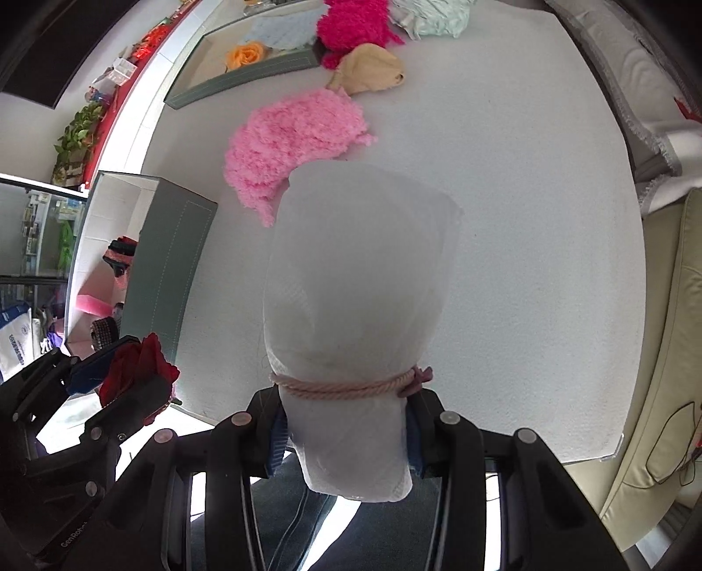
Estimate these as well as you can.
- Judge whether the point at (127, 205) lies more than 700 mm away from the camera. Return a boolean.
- False
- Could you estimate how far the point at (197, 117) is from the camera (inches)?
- About 11.8 in.
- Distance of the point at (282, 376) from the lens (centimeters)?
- About 8.0 cm.
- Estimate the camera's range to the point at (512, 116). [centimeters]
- About 20.1 cm.
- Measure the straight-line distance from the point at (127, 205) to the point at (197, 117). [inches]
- About 7.0 in.
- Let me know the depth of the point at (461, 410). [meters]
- About 0.218 m.
